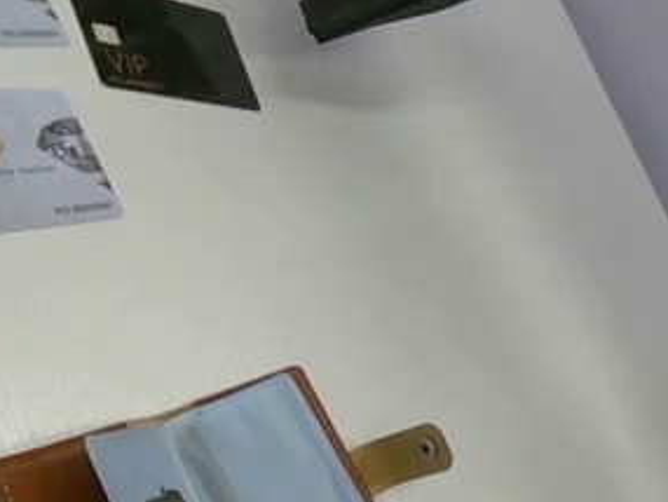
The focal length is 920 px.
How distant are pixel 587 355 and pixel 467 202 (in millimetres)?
123

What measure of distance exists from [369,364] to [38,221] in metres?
0.15

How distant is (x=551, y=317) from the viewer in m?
0.56

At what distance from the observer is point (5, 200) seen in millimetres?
335

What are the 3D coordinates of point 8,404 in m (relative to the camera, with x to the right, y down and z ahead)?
(-0.099, 0.048, 0.296)

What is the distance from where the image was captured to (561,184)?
25.78 inches

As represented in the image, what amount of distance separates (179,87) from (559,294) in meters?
0.27

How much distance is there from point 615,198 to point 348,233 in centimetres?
33.9

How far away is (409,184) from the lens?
513 mm

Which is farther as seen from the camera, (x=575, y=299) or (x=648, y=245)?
(x=648, y=245)

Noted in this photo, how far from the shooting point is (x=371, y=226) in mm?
471

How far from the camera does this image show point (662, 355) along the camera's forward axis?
2.108 feet

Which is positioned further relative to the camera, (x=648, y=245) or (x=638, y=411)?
(x=648, y=245)

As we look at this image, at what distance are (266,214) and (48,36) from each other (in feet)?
0.35

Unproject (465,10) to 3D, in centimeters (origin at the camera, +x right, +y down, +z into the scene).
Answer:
(9.5, -17.0, 67.5)

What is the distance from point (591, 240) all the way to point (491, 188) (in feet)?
0.38

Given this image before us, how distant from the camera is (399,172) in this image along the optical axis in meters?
0.51

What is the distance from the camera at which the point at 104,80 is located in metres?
0.40

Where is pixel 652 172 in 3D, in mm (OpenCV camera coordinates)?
(287, -73, 812)

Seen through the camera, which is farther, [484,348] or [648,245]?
[648,245]

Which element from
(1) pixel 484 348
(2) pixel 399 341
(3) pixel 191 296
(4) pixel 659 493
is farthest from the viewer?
(4) pixel 659 493

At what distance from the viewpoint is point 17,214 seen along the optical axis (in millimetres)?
335

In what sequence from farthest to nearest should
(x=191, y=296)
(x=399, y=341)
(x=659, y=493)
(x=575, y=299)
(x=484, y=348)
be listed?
(x=575, y=299), (x=659, y=493), (x=484, y=348), (x=399, y=341), (x=191, y=296)
